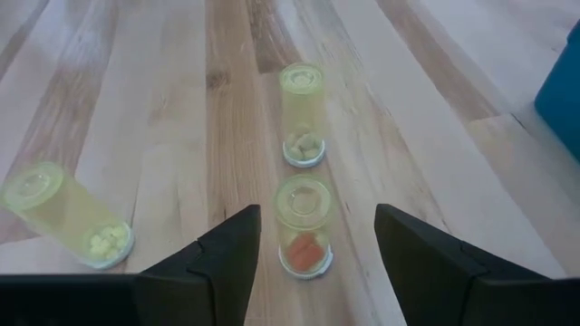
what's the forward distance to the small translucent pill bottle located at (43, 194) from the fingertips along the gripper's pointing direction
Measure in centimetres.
0.7 cm
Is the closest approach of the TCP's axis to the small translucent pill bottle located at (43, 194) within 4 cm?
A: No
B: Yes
A
